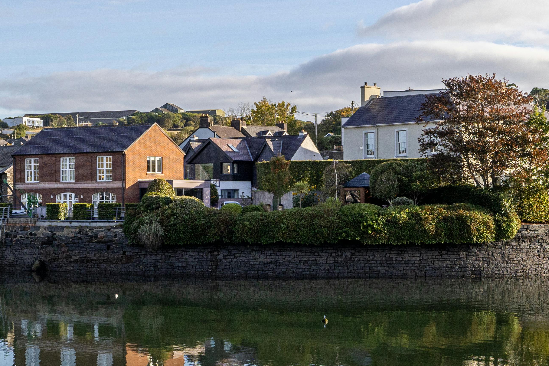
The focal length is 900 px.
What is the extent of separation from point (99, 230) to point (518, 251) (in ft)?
71.5

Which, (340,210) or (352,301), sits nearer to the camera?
(352,301)

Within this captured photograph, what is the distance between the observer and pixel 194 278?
46173mm

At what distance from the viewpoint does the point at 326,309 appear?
35699mm

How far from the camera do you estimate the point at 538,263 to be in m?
46.1

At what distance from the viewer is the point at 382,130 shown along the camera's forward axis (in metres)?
60.5

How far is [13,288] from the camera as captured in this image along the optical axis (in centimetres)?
4460

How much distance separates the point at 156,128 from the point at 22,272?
50.0 ft

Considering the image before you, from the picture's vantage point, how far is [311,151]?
7322 centimetres

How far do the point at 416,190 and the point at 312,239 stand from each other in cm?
659

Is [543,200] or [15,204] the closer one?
[543,200]

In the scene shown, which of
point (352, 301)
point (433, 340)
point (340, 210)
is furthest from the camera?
point (340, 210)

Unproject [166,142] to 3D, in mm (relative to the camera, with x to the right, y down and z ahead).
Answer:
(-7569, -2800, 62681)

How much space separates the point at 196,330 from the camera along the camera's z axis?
30922 millimetres

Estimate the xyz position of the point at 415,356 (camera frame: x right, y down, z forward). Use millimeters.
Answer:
(3980, 4970, 26255)

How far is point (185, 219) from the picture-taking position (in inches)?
1845

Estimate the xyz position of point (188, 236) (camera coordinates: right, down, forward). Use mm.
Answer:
(-4511, 2802, 46960)

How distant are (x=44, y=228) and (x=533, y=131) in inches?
1063

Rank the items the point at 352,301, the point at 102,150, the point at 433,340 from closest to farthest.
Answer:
the point at 433,340 < the point at 352,301 < the point at 102,150

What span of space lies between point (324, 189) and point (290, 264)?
964cm

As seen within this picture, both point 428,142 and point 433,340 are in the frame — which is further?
point 428,142

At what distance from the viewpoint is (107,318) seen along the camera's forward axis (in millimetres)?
33943

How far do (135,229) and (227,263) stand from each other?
17.9ft
